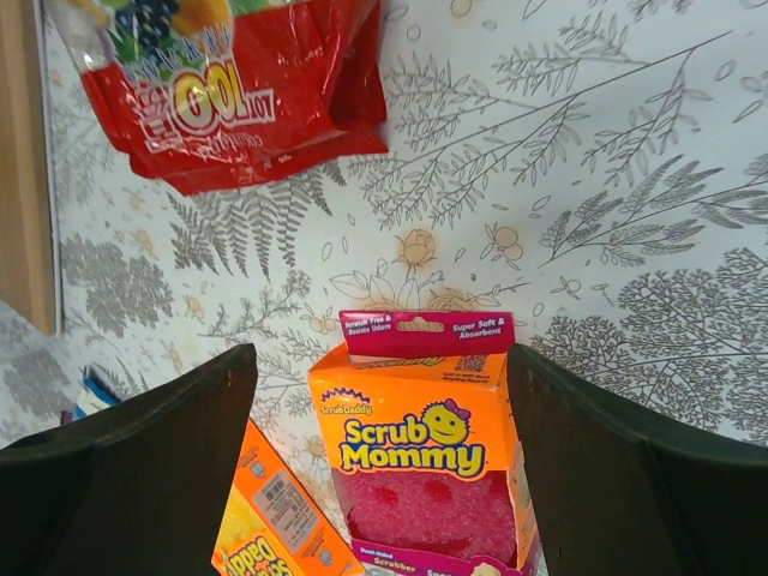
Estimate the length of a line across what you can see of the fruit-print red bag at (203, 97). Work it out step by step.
Real span ≈ 13.6 cm
Opposite edges: (89, 97), (383, 97)
Apparent span = 383 − 89 = 294 px
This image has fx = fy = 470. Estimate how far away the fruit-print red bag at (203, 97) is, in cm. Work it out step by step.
Depth = focal length × real span / apparent span = 470 × 13.6 / 294 = 21.7 cm
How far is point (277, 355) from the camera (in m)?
0.313
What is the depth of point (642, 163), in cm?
18.0
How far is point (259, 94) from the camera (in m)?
0.192
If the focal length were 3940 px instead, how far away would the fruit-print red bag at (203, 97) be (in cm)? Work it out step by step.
Depth = focal length × real span / apparent span = 3940 × 13.6 / 294 = 182.3 cm
